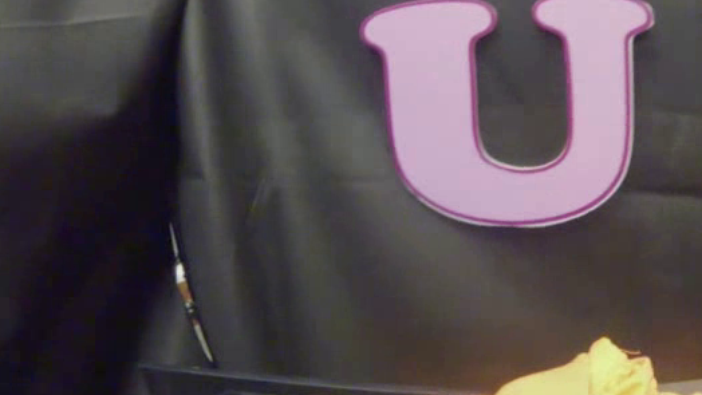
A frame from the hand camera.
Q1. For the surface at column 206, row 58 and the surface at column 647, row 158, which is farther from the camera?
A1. I'd go with the surface at column 206, row 58.

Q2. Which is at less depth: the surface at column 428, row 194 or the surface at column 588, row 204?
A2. The surface at column 588, row 204 is the nearer one.

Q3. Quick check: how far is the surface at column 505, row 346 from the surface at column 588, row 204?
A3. Roughly 22.0 cm in a straight line.

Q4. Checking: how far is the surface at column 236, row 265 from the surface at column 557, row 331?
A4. Best guess: 38.8 cm.

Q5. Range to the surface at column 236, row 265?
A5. 49.2 cm or so.

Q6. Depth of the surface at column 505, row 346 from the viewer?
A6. It's roughly 47.3 cm from the lens.

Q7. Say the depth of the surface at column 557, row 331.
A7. It's about 44.9 cm away.

